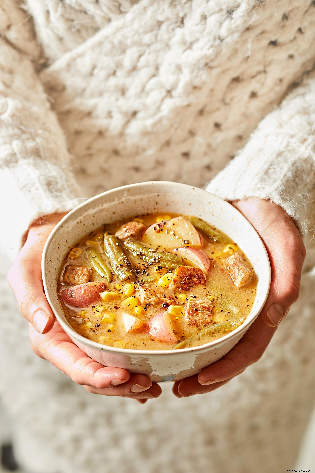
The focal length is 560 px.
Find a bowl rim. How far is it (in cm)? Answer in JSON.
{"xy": [132, 351], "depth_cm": 33.0}
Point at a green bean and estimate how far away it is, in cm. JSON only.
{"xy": [211, 331], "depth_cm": 37.0}
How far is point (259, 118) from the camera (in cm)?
51.8
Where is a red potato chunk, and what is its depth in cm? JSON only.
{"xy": [171, 234], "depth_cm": 43.6}
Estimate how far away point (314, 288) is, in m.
0.536
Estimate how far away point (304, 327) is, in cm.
56.1
